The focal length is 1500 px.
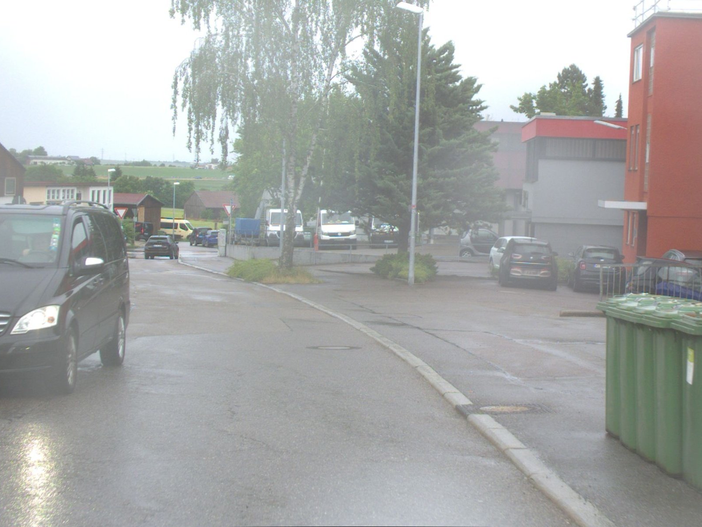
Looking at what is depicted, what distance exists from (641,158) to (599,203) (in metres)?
6.15

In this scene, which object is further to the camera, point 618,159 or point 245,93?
point 618,159

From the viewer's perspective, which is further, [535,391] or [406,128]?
[406,128]

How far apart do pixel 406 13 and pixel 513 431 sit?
36.5m

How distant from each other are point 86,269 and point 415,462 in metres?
5.46

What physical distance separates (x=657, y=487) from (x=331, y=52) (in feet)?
133

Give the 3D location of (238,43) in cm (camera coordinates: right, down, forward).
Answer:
(-364, -710, 4879)

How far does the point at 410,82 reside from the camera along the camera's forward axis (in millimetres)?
49003

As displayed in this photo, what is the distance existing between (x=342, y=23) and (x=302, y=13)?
152 centimetres

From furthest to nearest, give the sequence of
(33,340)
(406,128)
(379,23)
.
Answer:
(406,128) → (379,23) → (33,340)

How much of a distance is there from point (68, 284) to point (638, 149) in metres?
53.1

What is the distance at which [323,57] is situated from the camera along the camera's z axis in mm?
51380

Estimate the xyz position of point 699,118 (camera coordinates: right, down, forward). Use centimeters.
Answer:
(1217, -502, 5244)

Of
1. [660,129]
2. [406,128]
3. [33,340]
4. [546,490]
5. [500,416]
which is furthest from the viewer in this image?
[660,129]

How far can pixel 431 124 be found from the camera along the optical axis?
45.1 meters

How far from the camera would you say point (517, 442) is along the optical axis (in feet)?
36.3

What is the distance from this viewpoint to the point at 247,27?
4823 centimetres

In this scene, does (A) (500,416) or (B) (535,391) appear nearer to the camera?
(A) (500,416)

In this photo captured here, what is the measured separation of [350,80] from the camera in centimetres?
4693

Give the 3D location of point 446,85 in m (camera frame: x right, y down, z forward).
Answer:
(3.12, -5.73, 48.82)

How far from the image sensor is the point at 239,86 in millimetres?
48178

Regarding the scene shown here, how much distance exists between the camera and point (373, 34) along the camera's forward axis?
49335mm

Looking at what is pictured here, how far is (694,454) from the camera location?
9.39m
